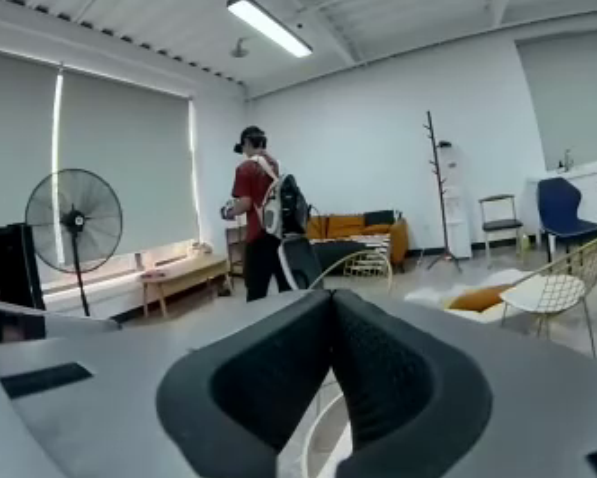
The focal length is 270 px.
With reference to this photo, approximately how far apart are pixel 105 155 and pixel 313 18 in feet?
8.664

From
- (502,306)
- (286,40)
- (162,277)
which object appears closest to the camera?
(502,306)

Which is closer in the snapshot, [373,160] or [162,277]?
[162,277]

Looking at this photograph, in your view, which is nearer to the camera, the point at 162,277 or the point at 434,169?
the point at 162,277

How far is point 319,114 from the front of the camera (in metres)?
3.630

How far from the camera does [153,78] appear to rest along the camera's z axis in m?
2.802

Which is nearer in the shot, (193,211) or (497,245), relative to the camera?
(497,245)

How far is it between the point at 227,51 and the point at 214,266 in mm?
2577

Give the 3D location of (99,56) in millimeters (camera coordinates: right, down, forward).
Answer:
(-2211, -1747, 2154)

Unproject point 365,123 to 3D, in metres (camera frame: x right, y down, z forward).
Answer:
(0.898, -1.523, 3.316)

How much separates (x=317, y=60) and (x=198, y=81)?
1718 millimetres

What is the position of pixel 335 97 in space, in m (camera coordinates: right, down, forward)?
(0.503, -1.973, 3.454)

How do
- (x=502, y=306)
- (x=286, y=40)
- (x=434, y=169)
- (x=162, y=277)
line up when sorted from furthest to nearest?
(x=434, y=169)
(x=162, y=277)
(x=286, y=40)
(x=502, y=306)

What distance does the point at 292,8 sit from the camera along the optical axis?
2.038 metres

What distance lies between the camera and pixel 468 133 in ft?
8.865

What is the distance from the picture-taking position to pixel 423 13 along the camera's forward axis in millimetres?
2133

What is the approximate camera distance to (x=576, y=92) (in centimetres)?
193.6

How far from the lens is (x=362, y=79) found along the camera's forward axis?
3.193 m

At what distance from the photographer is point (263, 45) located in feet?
9.069

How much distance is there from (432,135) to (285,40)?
5.967 feet

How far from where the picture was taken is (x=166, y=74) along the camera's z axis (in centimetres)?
284.8

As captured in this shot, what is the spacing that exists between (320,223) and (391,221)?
982mm

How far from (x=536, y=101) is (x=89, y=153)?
510.0cm
